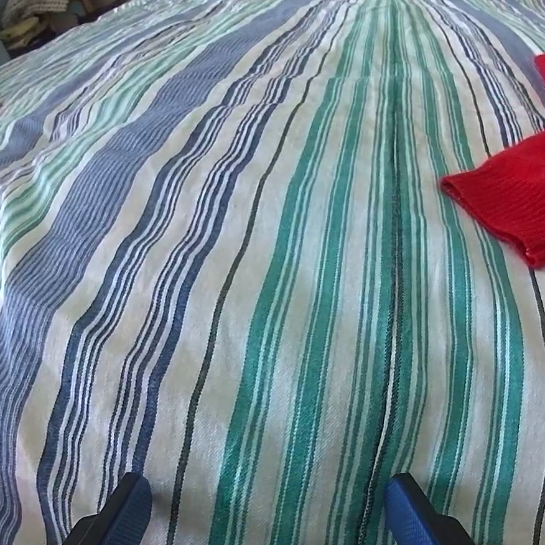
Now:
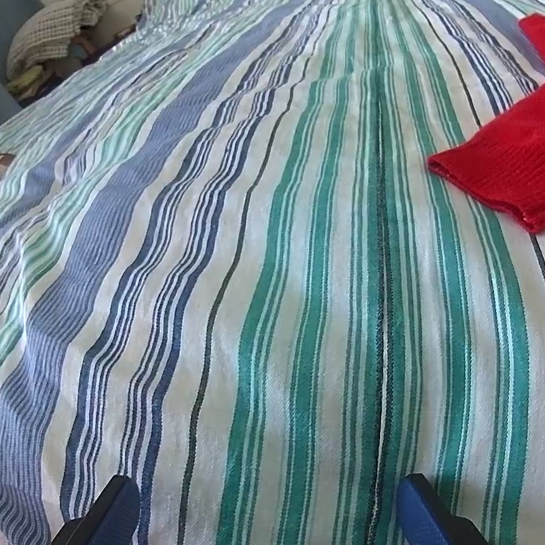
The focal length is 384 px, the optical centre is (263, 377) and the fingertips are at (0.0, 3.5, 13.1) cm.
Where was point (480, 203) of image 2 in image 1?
[486, 230]
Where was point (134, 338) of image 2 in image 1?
[130, 312]
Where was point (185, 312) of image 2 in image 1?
[190, 293]
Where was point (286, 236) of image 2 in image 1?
[299, 230]
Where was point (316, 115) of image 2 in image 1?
[332, 113]
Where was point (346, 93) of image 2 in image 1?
[363, 96]
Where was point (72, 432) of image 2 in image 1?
[55, 406]
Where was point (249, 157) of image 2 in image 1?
[261, 143]
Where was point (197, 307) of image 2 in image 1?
[204, 290]
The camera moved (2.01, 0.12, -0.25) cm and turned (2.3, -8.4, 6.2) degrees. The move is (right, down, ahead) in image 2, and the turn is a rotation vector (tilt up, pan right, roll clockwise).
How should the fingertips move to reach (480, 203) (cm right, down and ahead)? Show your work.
In image 1: (486, 230)
Lens distortion: noticeable, but triangulation still works here
Without the rotation = (486, 230) rotated by (-2.3, 8.4, -6.2) degrees = (545, 205)
Shift in x = 545 - 480 = 65 px
Pixels from centre = 545 - 263 = 282 px
Depth = (focal length · move right - pixels from centre · move ahead) / shift = (384 · 2.01 - 282 · (-0.25)) / 65 = (771.84 - (-70.5)) / 65 = 842.34 / 65 = 13.0 cm
Right of the camera ≈ 9.1 cm
Down from the camera ≈ -7.3 cm
Offset = (right, down, depth) - fingertips = (9.1, -7.3, 13.0) - (0.0, 3.5, 13.1) = (9.1, -10.8, -0.1) cm
Between the fingers? no
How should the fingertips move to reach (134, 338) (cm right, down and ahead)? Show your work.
In image 1: (130, 312)
Lens distortion: small
Without the rotation = (130, 312) rotated by (-2.3, 8.4, -6.2) degrees = (186, 341)
Shift in x = 186 - 134 = 52 px
Pixels from centre = 186 - 263 = -77 px
Depth = (focal length · move right - pixels from centre · move ahead) / shift = (384 · 2.01 - (-77) · (-0.25)) / 52 = (771.84 - 19.25) / 52 = 752.59 / 52 = 14.5 cm
Right of the camera ≈ -5.1 cm
Down from the camera ≈ -1.6 cm
Offset = (right, down, depth) - fingertips = (-5.1, -1.6, 14.5) - (0.0, 3.5, 13.1) = (-5.1, -5.1, 1.4) cm
Between the fingers? no
